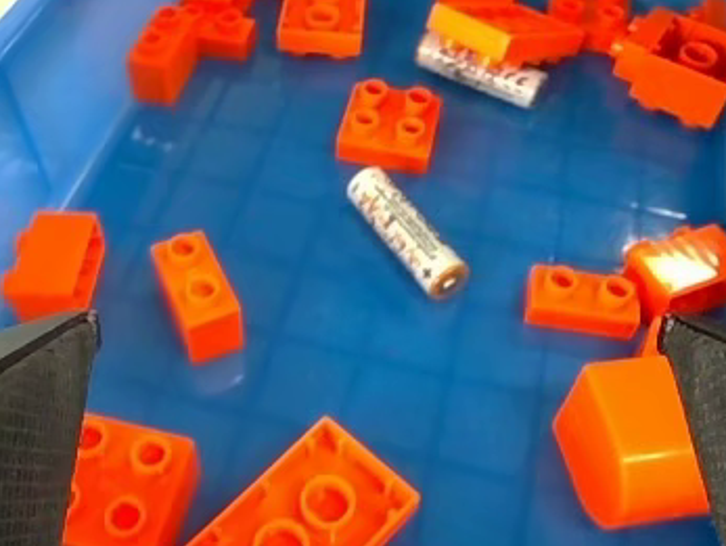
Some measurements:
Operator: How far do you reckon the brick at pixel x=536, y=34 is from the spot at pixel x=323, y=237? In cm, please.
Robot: Estimated: 10.5 centimetres.
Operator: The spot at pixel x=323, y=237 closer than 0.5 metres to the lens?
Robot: yes
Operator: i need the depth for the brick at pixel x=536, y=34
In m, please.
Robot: I'd estimate 0.287 metres.
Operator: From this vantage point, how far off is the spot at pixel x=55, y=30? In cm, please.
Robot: Roughly 23.4 centimetres.
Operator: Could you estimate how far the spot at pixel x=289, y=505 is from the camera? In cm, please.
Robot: It's roughly 18.7 centimetres from the lens.
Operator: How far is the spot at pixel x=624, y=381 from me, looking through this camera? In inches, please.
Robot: That's 7.6 inches.
